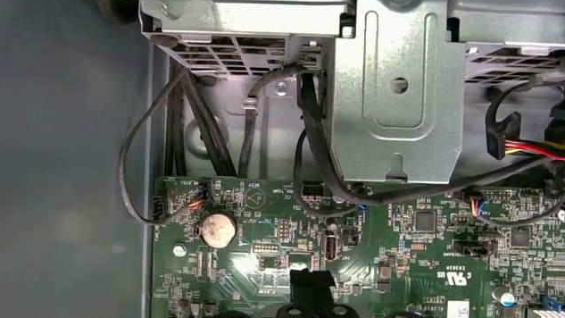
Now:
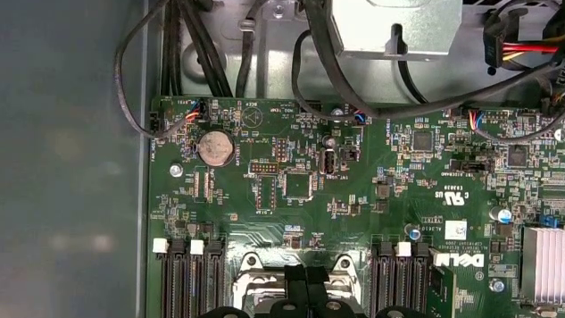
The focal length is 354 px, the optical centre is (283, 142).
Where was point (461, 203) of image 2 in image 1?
[464, 283]
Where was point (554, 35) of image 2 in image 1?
[557, 140]
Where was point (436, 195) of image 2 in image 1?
[438, 275]
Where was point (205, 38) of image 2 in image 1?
[208, 117]
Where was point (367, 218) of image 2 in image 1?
[368, 297]
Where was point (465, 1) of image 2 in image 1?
[468, 81]
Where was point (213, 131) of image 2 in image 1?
[216, 214]
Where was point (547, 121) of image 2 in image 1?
[550, 202]
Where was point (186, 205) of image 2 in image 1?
[190, 285]
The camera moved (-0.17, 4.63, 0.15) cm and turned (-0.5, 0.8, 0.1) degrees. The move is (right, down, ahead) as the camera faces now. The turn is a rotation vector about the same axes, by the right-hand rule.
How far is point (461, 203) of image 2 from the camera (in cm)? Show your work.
Same point in image 1: (464, 283)
Lens distortion: small
With the camera's turn undone = (464, 283) rotated by (0.5, -0.8, -0.1) degrees = (457, 278)
Disparity in y = 278 − 203 = 75 px
Pixels from centre = 278 − 142 = 136 px
Depth = (focal length × move down − pixels from centre × move ahead) ÷ disparity = (354 × 4.63 − 136 × 0.15) ÷ 75 = (1639.02 − 20.4) ÷ 75 = 1618.62 ÷ 75 = 21.6 cm
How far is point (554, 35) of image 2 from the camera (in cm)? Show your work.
Same point in image 1: (557, 140)
Lens distortion: small
With the camera's turn undone = (557, 140) rotated by (0.5, -0.8, -0.1) degrees = (549, 136)
Disparity in y = 136 − 35 = 101 px
Pixels from centre = 136 − 142 = -6 px
Depth = (focal length × move down − pixels from centre × move ahead) ÷ disparity = (354 × 4.63 − (-6) × 0.15) ÷ 101 = (1639.02 − (-0.9)) ÷ 101 = 1639.92 ÷ 101 = 16.2 cm
